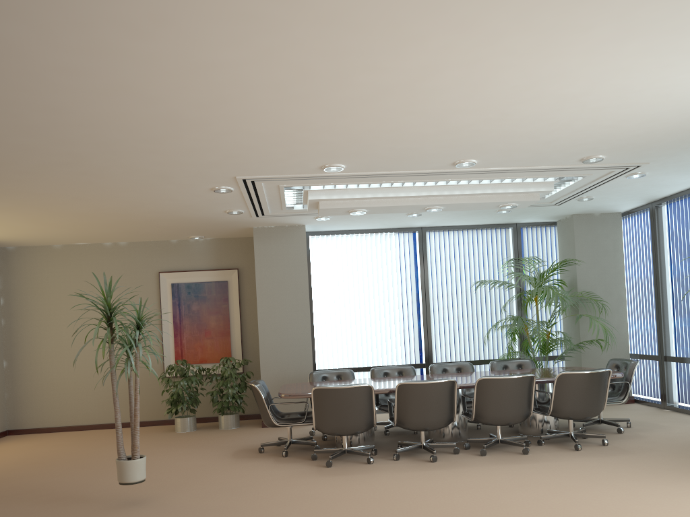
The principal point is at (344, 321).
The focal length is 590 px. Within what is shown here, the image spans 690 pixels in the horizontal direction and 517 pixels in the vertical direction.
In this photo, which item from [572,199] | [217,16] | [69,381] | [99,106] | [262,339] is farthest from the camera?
[69,381]

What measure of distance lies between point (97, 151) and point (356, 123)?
2213mm

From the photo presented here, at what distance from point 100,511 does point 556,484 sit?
153 inches

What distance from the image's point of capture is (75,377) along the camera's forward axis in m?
9.66

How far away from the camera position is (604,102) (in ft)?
14.8

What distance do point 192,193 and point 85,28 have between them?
3.66m

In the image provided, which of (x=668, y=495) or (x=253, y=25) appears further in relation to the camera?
(x=668, y=495)

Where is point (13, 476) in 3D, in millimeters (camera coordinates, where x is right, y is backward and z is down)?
(-3663, -6558, 1708)

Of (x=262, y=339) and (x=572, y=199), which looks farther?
(x=262, y=339)

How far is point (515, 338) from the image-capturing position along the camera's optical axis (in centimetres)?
923

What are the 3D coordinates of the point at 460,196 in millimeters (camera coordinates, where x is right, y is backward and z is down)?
(1385, -7120, -1496)

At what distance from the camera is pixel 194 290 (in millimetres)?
9786

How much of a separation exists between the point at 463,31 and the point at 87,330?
323 inches

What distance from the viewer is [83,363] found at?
9.67 m

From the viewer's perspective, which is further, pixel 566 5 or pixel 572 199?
pixel 572 199

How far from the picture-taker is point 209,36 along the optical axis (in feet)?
10.4

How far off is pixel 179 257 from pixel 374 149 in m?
5.38

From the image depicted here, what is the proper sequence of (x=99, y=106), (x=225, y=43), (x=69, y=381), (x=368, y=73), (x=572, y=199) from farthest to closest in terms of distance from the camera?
1. (x=69, y=381)
2. (x=572, y=199)
3. (x=99, y=106)
4. (x=368, y=73)
5. (x=225, y=43)

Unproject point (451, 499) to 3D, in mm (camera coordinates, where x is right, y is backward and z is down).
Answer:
(861, -4819, 1447)

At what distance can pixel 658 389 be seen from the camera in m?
8.96

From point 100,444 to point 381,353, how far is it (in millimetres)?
4484

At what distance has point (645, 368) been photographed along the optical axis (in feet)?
30.5

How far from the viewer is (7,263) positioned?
9609 mm
